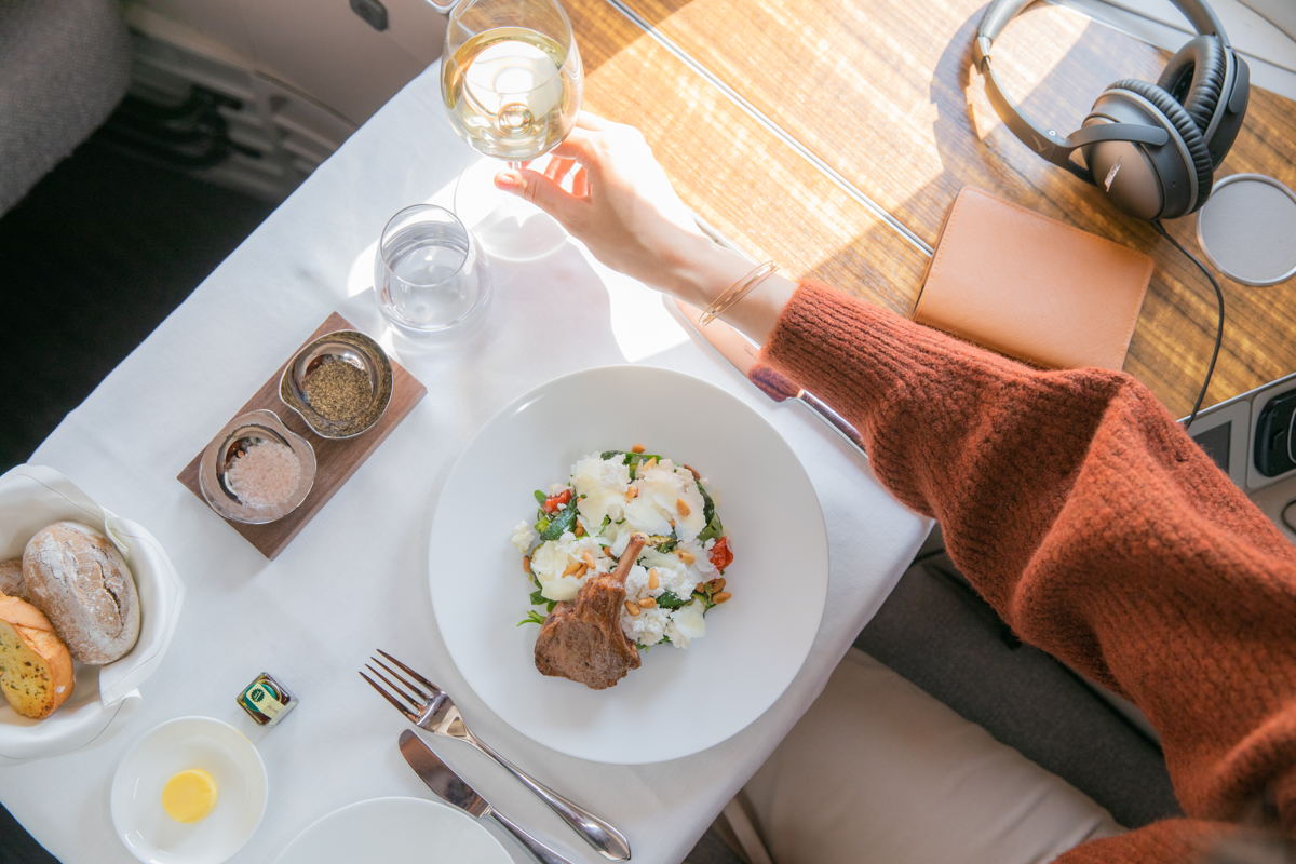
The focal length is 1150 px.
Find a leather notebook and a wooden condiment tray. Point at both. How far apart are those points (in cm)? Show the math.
Leather notebook: at (1033, 286), depth ≈ 78.1 cm
Wooden condiment tray: at (324, 449), depth ≈ 74.9 cm
Difference in the image plane ≈ 48.4 cm
Depth difference = 78.1 - 74.9 = 3.2 cm
Distance = sqrt(difference in the image plane^2 + depth difference^2) = sqrt(48.4^2 + 3.2^2) = 48.5 cm
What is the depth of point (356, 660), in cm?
73.1
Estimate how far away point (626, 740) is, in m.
0.700
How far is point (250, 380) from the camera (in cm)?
75.5
